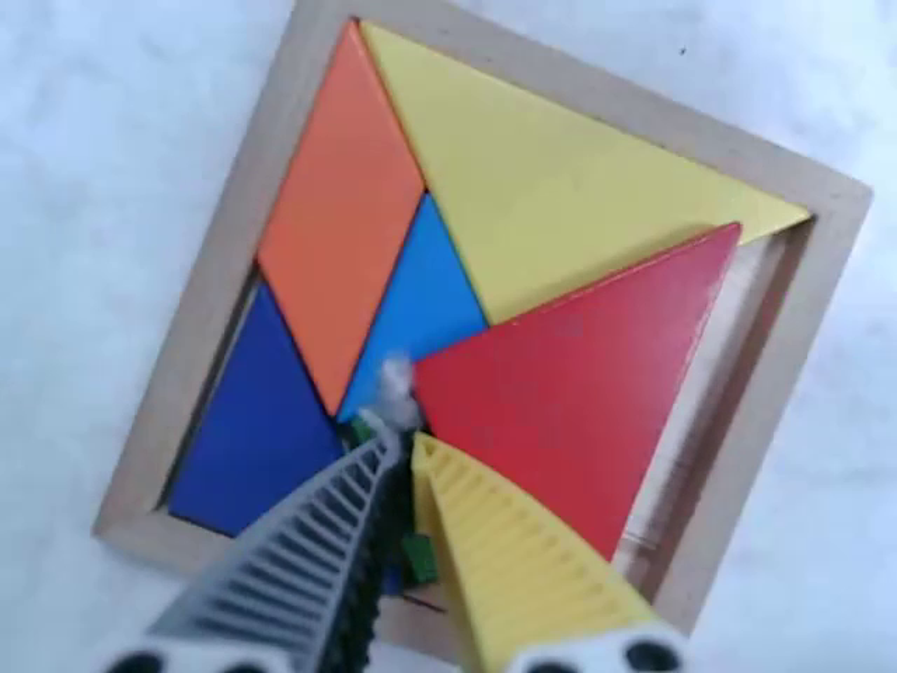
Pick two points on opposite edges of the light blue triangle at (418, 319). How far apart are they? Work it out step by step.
Physical span ≈ 1.7 cm
Opposite edges: (381, 305), (464, 337)
Span in pixels = √((464 - 381)² + (337 - 305)²) = 89 px
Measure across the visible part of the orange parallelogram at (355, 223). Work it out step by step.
Physical span ≈ 2.5 cm
Opposite edges: (279, 194), (403, 242)
Span in pixels = √((403 - 279)² + (242 - 194)²) = 133 px
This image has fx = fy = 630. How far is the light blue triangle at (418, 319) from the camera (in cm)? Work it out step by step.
Depth = focal length × physical span / span in pixels = 630 × 1.7 / 89 = 12.0 cm
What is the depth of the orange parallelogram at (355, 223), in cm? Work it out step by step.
Depth = focal length × physical span / span in pixels = 630 × 2.5 / 133 = 11.8 cm
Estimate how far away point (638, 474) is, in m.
0.12
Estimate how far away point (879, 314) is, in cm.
13.8
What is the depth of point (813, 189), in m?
0.13
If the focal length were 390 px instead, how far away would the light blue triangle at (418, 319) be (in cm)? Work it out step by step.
Depth = focal length × physical span / span in pixels = 390 × 1.7 / 89 = 7.4 cm
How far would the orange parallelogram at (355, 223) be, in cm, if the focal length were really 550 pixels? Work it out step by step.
Depth = focal length × physical span / span in pixels = 550 × 2.5 / 133 = 10.3 cm
